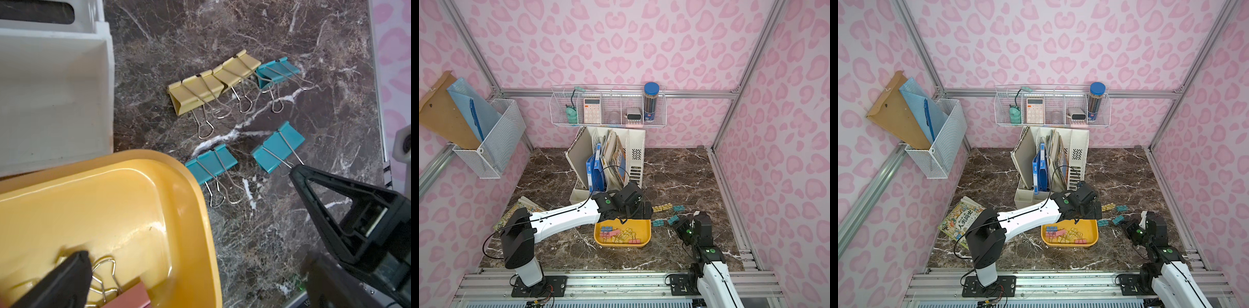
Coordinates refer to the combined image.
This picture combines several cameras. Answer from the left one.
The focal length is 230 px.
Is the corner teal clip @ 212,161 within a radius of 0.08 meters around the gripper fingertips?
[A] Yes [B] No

B

